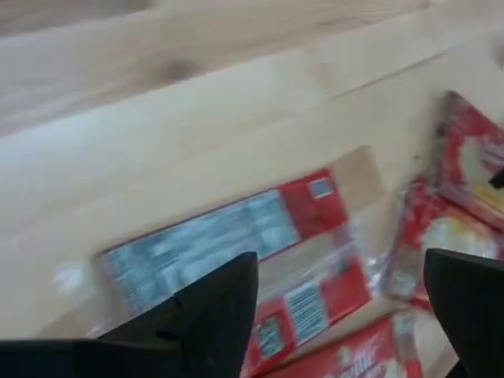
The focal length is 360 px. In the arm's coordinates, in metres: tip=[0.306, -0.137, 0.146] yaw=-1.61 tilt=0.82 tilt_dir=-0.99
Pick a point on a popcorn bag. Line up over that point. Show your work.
Popcorn bag: pixel (481, 147)
Spot straight below the gripper: (175, 253)
Offset right in the picture ≈ 0.306 m
Offset up in the picture ≈ 0.104 m
Picture right, in the arm's axes = (cos(yaw), sin(yaw)) = (cos(-1.61), sin(-1.61)) = (-0.039, -0.999)
Picture up, in the arm's axes = (-sin(yaw), cos(yaw)) = (0.999, -0.039)
Move = offset right × picture right + offset up × picture up = 0.306 × (-0.039, -0.999) + 0.104 × (0.999, -0.039) = (0.092, -0.310) m
Goal = tip + move = (0.306, -0.137) + (0.092, -0.310) = (0.398, -0.447) m
Distance to move = √(0.092² + (-0.310)²) = 0.323 m
Lined up before the move (within 0.02 m)? 0.323 ≥ 0.02, so no
